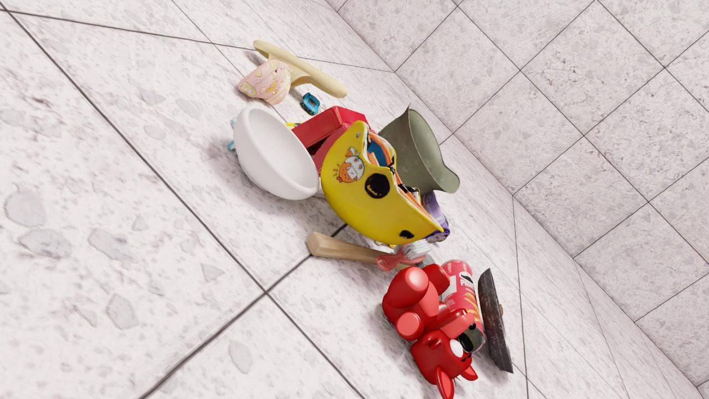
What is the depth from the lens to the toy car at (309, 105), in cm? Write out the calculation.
Opposite edges: (302, 97), (318, 111)
Physical size across the line of sight ≈ 5.4 cm
Size in the image = √((318 - 302)² + (111 - 97)²) = 21 px
Focal length ≈ 510 px
Distance = focal length × physical size / size in the image = 510 × 5.4 / 21 = 131.1 cm
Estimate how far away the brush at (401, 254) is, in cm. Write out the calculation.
Opposite edges: (376, 264), (431, 247)
Physical size across the line of sight ≈ 10.2 cm
Size in the image = √((431 - 376)² + (264 - 247)²) = 58 px
Distance = focal length × physical size / size in the image = 510 × 10.2 / 58 = 89.7 cm
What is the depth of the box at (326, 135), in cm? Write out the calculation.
Opposite edges: (307, 150), (364, 114)
Physical size across the line of sight ≈ 14.2 cm
Size in the image = √((364 - 307)² + (150 - 114)²) = 67 px
Distance = focal length × physical size / size in the image = 510 × 14.2 / 67 = 108.1 cm
